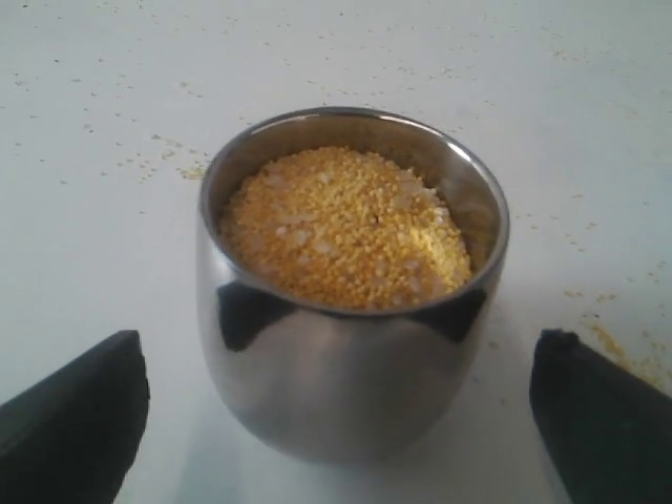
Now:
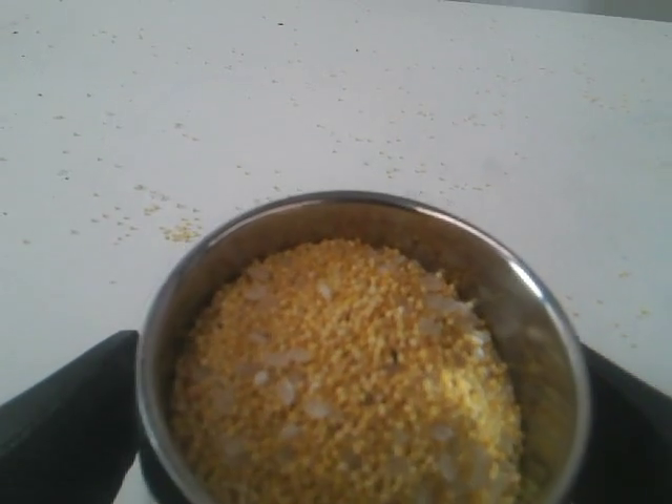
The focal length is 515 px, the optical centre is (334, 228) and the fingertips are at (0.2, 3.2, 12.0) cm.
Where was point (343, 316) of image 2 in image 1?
[338, 193]
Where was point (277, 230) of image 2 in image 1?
[286, 137]
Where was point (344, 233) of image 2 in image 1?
[337, 142]
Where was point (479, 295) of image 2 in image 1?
[441, 185]
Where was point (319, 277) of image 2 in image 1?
[319, 170]
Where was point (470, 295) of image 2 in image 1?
[434, 185]
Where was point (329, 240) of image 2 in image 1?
[324, 147]
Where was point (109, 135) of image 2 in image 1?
[123, 94]
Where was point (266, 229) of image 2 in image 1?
[277, 135]
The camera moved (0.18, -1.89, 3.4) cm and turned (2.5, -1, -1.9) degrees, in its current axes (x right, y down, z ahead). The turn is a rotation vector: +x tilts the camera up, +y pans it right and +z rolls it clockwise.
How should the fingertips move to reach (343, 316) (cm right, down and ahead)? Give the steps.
In image 1: (338, 193)
Lens distortion: small
Without the rotation = (338, 193) rotated by (-2.5, 1, 1.9) degrees = (348, 216)
Parallax in y = 216 - 316 = -100 px
Pixels from centre = 216 - 228 = -12 px
Depth = (focal length · move down - pixels from centre · move ahead) / parallax = (515 · (-1.89) - (-12) · 3.4) / (-100) = (-973.35 - (-40.8)) / (-100) = -932.55 / (-100) = 9.3 cm
Right of the camera = (x - centre x) · depth / focal length = (343 - 334) · 9.3 / 515 = 0.2 cm
Down from the camera = (y - centre y) · depth / focal length = (316 - 228) · 9.3 / 515 = 1.6 cm
Offset = (right, down, depth) - fingertips = (0.2, 1.6, 9.3) - (0.2, 3.2, 12.0) = (0.0, -1.6, -2.7) cm
Between the fingers? no
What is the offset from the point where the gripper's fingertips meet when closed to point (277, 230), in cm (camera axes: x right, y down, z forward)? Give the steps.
In image 1: (286, 137)
Lens distortion: small
Without the rotation = (286, 137) rotated by (-2.5, 1, 1.9) degrees = (298, 159)
Parallax in y = 159 - 230 = -71 px
Pixels from centre = 159 - 228 = -69 px
Depth = (focal length · move down - pixels from centre · move ahead) / parallax = (515 · (-1.89) - (-69) · 3.4) / (-71) = (-973.35 - (-234.6)) / (-71) = -738.75 / (-71) = 10.4 cm
Right of the camera = (x - centre x) · depth / focal length = (277 - 334) · 10.4 / 515 = -1.2 cm
Down from the camera = (y - centre y) · depth / focal length = (230 - 228) · 10.4 / 515 = 0.0 cm
Offset = (right, down, depth) - fingertips = (-1.2, 0.0, 10.4) - (0.2, 3.2, 12.0) = (-1.4, -3.2, -1.6) cm
Between the fingers? no
